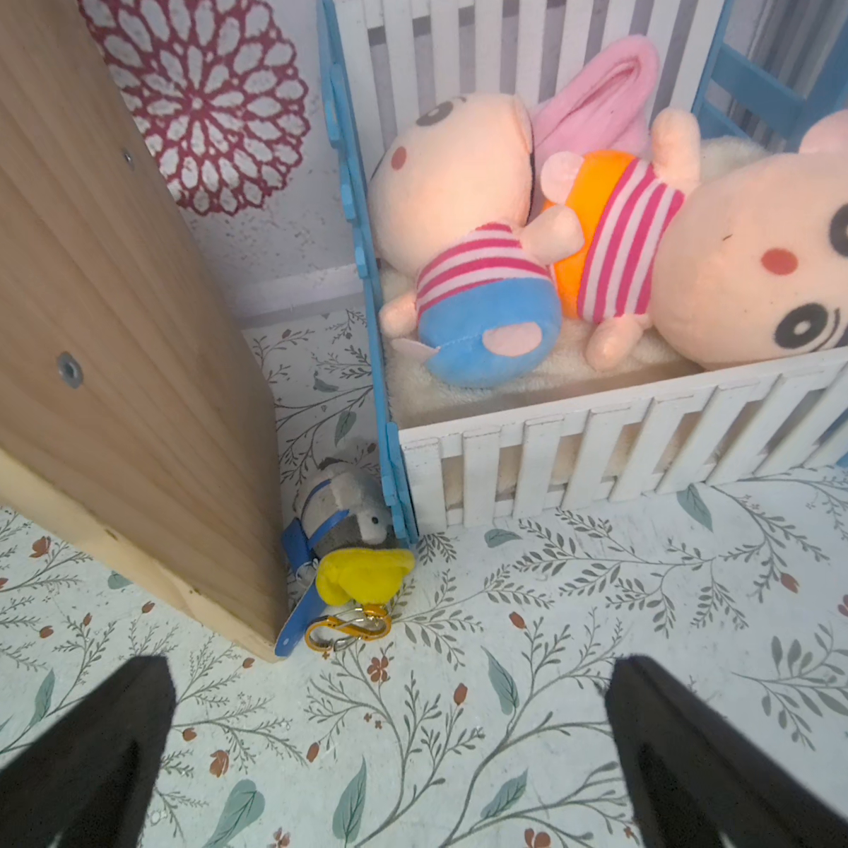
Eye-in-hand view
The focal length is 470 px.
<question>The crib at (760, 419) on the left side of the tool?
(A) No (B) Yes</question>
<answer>(A)</answer>
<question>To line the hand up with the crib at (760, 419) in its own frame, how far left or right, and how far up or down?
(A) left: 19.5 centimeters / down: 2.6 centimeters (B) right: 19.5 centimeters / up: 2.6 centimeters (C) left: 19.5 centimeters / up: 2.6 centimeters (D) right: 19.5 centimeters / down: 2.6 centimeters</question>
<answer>(D)</answer>
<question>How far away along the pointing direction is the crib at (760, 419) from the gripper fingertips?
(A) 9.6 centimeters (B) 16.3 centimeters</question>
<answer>(B)</answer>
